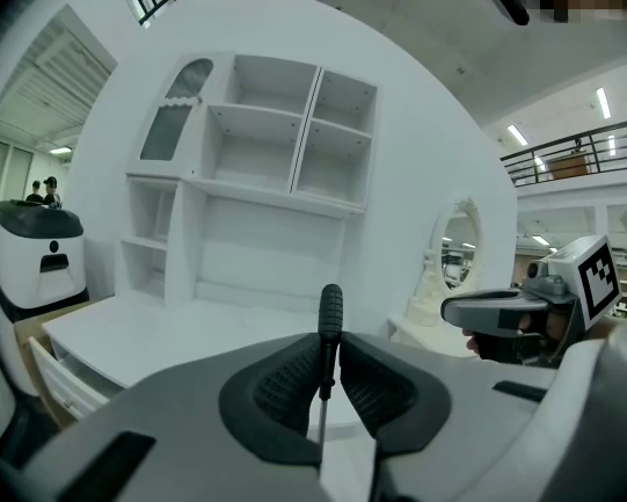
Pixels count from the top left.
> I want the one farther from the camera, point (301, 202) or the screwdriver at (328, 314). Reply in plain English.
Between point (301, 202) and the screwdriver at (328, 314), the one lying at greater depth is point (301, 202).
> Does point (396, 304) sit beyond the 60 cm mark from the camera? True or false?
true
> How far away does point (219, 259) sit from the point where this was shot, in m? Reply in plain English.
The estimated depth of point (219, 259) from the camera is 0.836 m.
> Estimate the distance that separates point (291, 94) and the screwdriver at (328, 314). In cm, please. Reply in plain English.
Point (291, 94) and the screwdriver at (328, 314) sit about 116.9 cm from each other.
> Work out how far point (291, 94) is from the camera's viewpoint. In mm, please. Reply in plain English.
From the lens, point (291, 94) is about 803 mm away.
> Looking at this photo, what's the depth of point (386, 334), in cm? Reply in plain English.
The distance from the camera to point (386, 334) is 99.9 cm.
